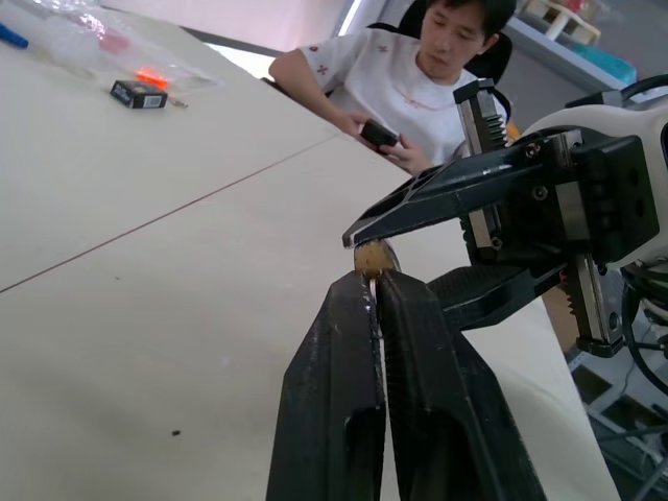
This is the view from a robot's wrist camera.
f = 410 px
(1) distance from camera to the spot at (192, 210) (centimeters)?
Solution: Approximately 32 centimeters.
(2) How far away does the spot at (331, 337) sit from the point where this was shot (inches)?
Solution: Maybe 3 inches.
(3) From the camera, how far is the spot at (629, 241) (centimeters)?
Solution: It's about 12 centimeters away.
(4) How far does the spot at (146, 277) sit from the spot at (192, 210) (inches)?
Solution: Around 4 inches.
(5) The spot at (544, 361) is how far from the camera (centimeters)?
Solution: About 39 centimeters.
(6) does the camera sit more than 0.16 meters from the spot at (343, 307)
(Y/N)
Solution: N
